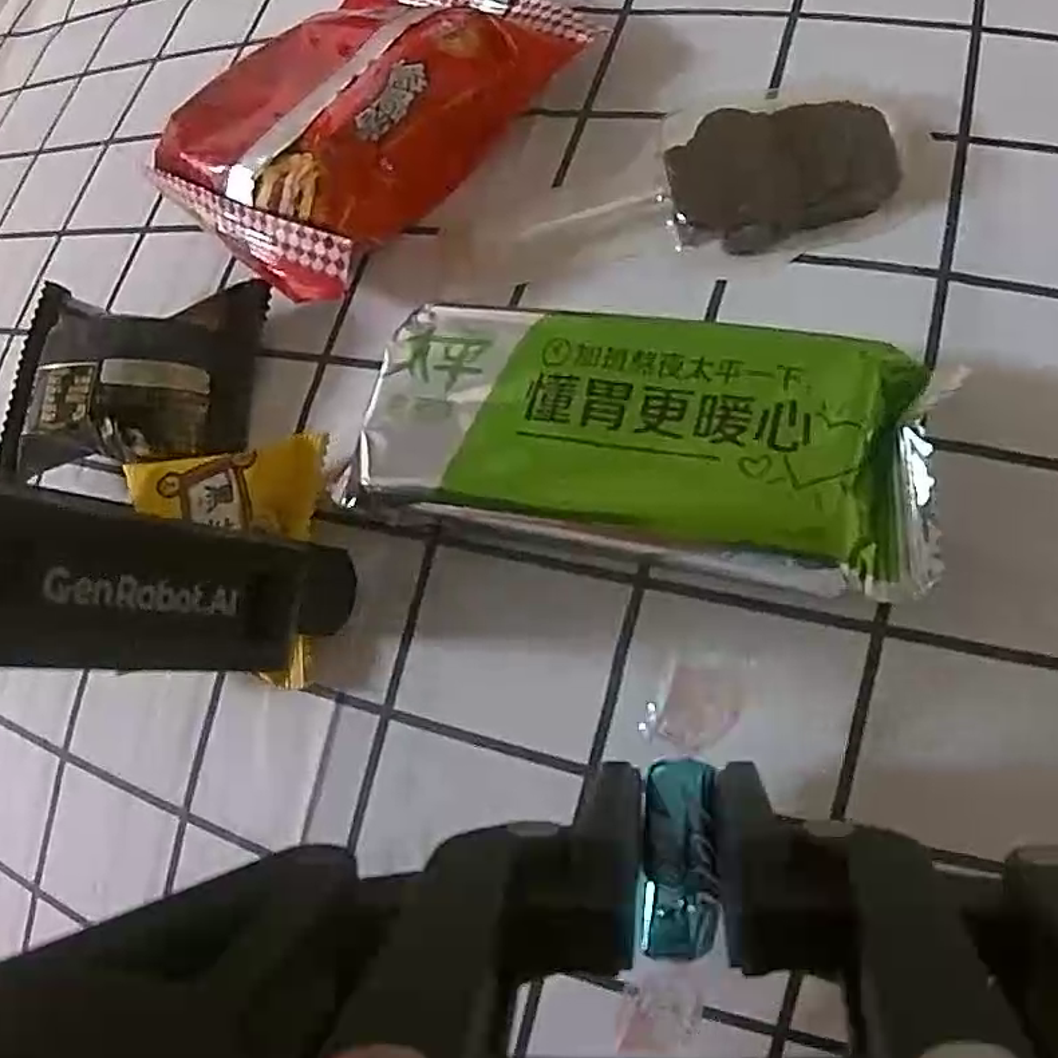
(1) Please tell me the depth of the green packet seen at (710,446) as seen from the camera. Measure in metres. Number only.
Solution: 0.181
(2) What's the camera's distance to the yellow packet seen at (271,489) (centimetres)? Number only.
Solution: 20.8
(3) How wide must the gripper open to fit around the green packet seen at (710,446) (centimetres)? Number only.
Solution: 4.7
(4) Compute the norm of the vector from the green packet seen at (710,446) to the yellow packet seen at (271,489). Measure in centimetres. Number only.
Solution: 10.0
